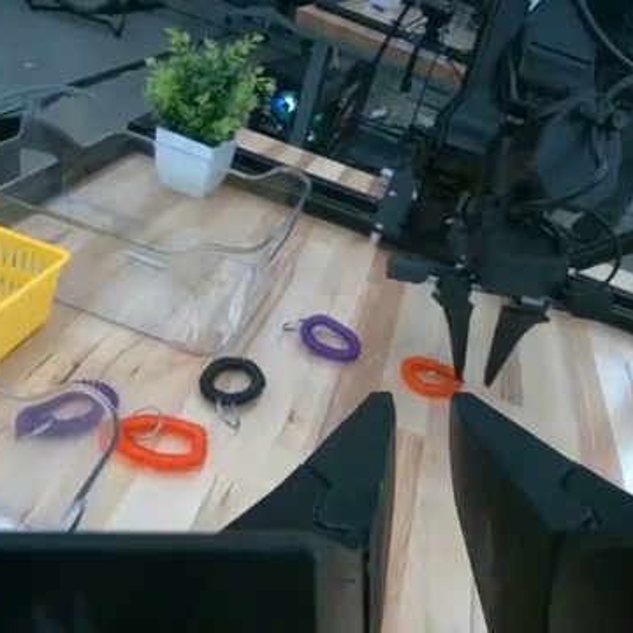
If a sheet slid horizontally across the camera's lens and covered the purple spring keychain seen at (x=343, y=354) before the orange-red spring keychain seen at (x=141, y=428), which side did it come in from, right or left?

right

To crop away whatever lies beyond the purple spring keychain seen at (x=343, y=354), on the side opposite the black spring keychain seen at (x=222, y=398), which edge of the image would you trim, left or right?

right

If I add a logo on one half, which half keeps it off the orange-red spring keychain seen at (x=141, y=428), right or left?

right

